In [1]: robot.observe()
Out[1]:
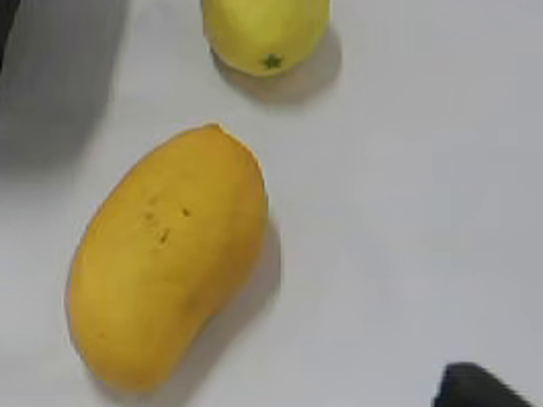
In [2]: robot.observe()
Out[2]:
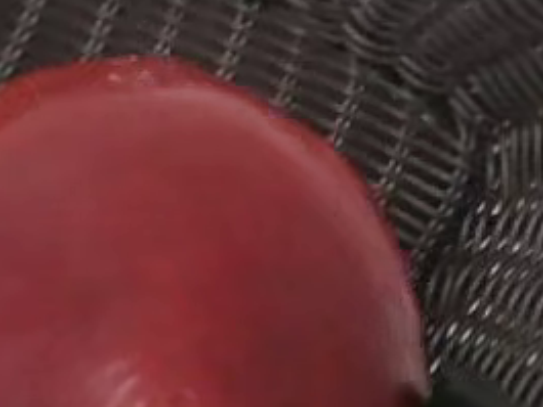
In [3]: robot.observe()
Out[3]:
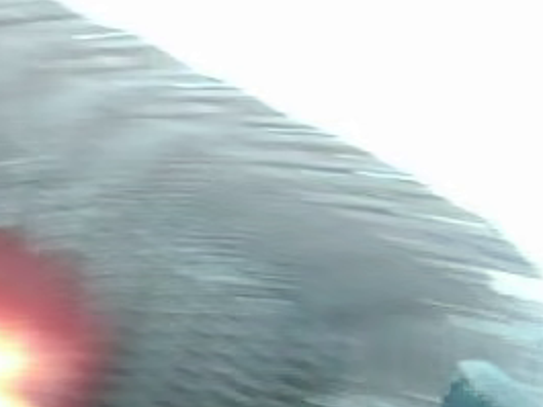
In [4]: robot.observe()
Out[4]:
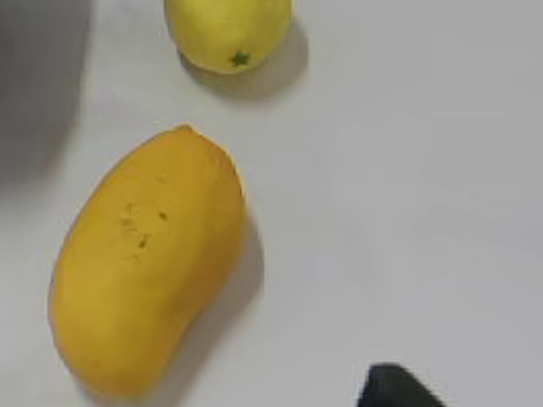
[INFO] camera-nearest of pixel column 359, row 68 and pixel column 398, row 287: pixel column 398, row 287
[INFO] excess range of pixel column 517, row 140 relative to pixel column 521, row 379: 79 mm
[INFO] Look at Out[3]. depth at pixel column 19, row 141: 222 mm
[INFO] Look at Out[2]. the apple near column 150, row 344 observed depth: 95 mm
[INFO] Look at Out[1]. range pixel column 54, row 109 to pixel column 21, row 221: 69 mm
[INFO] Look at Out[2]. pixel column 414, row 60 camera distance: 320 mm
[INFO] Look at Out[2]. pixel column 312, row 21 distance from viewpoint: 320 mm
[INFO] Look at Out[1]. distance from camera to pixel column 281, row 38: 455 mm
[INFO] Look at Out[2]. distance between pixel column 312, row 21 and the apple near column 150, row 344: 236 mm
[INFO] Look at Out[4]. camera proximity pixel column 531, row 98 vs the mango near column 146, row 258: the mango near column 146, row 258
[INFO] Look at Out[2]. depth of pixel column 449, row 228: 335 mm
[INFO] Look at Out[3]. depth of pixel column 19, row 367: 206 mm
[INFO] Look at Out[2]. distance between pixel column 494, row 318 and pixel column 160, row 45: 133 mm
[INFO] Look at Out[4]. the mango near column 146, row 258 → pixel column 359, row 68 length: 181 mm
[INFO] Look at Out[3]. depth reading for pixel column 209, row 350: 239 mm
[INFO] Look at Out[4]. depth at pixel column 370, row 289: 411 mm
